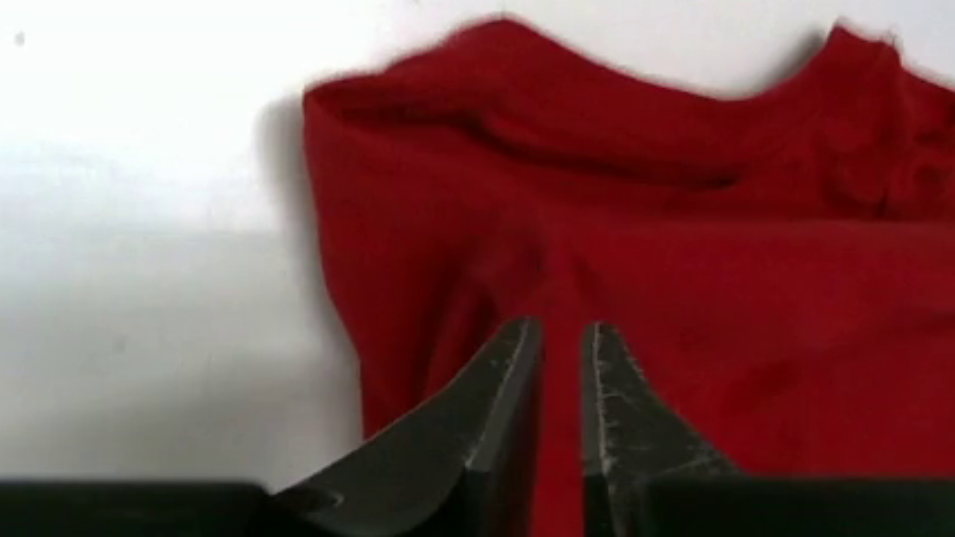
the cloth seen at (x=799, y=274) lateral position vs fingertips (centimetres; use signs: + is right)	6.9
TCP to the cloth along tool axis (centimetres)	8.4
